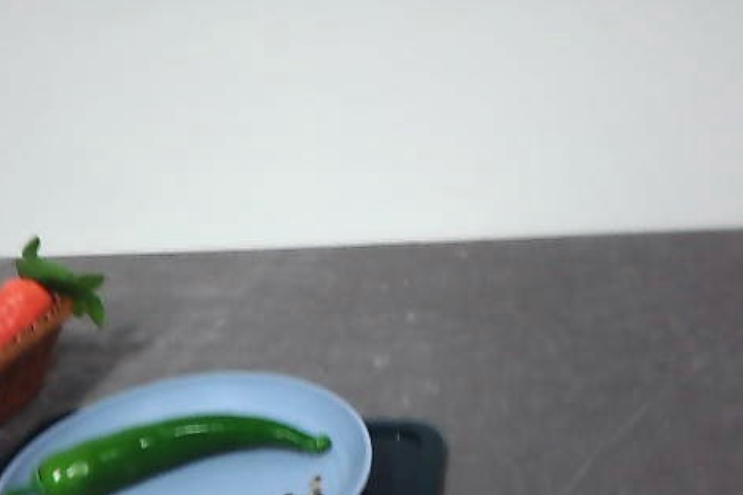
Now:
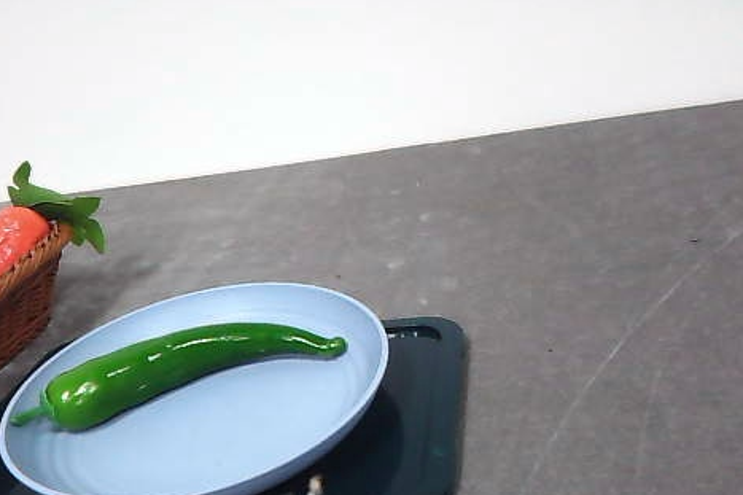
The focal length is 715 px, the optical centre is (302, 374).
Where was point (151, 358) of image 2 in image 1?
[143, 443]
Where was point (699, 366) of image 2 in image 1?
[659, 494]
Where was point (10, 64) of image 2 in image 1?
[25, 133]
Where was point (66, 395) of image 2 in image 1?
[56, 473]
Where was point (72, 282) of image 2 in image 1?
[67, 349]
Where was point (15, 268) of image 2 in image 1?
[16, 340]
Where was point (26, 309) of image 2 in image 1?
[22, 378]
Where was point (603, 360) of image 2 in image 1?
[572, 479]
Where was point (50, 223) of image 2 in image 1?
[53, 296]
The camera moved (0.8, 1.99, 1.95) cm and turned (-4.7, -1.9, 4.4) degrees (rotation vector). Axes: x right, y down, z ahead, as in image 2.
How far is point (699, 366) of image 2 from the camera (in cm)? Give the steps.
Match in image 1: (659, 494)
Lens distortion: small
Without the rotation = (659, 494) rotated by (4.7, 1.9, -4.4) degrees = (692, 407)
Disparity in y = 407 - 366 = 41 px
Pixels from centre = 407 - 374 = 33 px
Depth = (focal length * move down - pixels from centre * move ahead) / disparity = (715 * 1.99 - 33 * 1.95) / 41 = (1422.85 - 64.35) / 41 = 1358.5 / 41 = 33.1 cm
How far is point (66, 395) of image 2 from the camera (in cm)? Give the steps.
Match in image 1: (56, 473)
Lens distortion: small
Without the rotation = (56, 473) rotated by (4.7, 1.9, -4.4) degrees = (90, 430)
Disparity in y = 430 - 395 = 35 px
Pixels from centre = 430 - 374 = 56 px
Depth = (focal length * move down - pixels from centre * move ahead) / disparity = (715 * 1.99 - 56 * 1.95) / 35 = (1422.85 - 109.2) / 35 = 1313.65 / 35 = 37.5 cm
